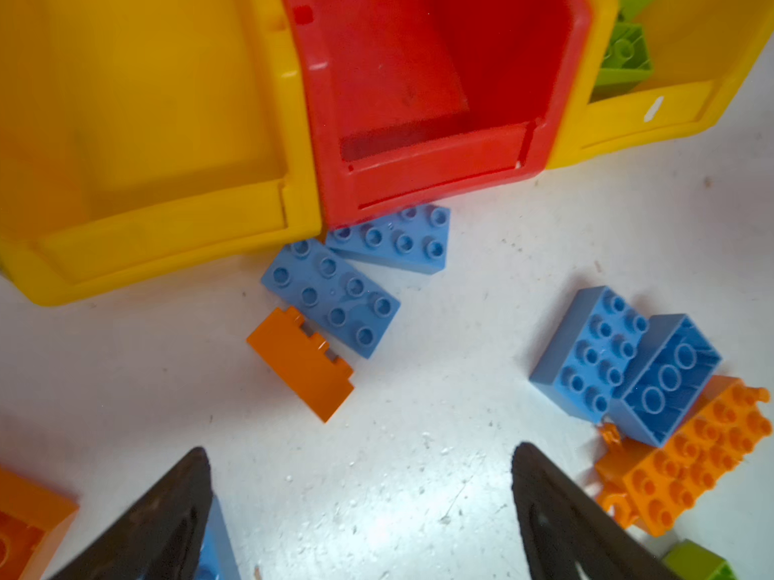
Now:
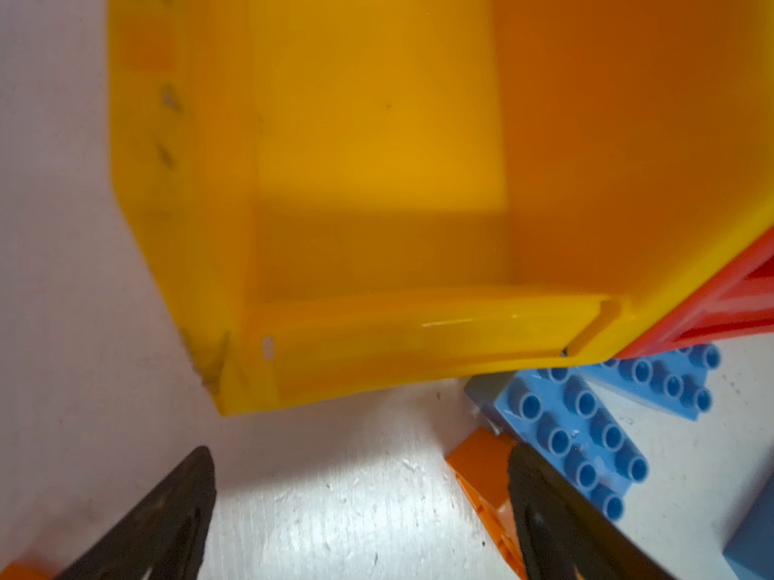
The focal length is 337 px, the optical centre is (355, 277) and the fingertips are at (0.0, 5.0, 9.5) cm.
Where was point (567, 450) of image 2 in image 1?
[316, 300]
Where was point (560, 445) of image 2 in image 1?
[313, 299]
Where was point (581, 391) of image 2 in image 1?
[323, 258]
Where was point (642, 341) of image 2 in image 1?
[326, 204]
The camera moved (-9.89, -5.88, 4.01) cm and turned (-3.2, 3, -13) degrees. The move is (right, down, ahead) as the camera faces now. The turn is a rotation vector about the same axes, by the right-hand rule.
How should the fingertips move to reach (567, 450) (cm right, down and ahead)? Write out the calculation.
Match in image 1: (316, 300)
Lens distortion: small
With the camera's turn undone = (316, 300) rotated by (3.2, -3, 13) degrees = (296, 270)
Shift in x = 296 - 567 = -271 px
Pixels from centre = 296 - 355 = -59 px
Depth = (focal length · move right - pixels from centre · move ahead) / shift = (337 · (-9.89) - (-59) · 4.01) / (-271) = (-3332.93 - (-236.59)) / (-271) = -3096.34 / (-271) = 11.4 cm
Right of the camera ≈ 7.2 cm
Down from the camera ≈ 5.5 cm
From the fingertips = (right, down, depth) - fingertips = (7.2, 5.5, 11.4) - (0.0, 5.0, 9.5) = (7.2, 0.5, 1.9) cm
Between the fingers? no
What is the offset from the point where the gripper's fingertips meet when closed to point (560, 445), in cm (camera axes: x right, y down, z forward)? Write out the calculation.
Match in image 1: (313, 299)
Lens distortion: small
With the camera's turn undone = (313, 299) rotated by (3.2, -3, 13) degrees = (293, 268)
Shift in x = 293 - 560 = -267 px
Pixels from centre = 293 - 355 = -62 px
Depth = (focal length · move right - pixels from centre · move ahead) / shift = (337 · (-9.89) - (-62) · 4.01) / (-267) = (-3332.93 - (-248.62)) / (-267) = -3084.31 / (-267) = 11.6 cm
Right of the camera ≈ 7.1 cm
Down from the camera ≈ 5.4 cm
From the fingertips = (right, down, depth) - fingertips = (7.1, 5.4, 11.6) - (0.0, 5.0, 9.5) = (7.1, 0.4, 2.1) cm
Between the fingers? no
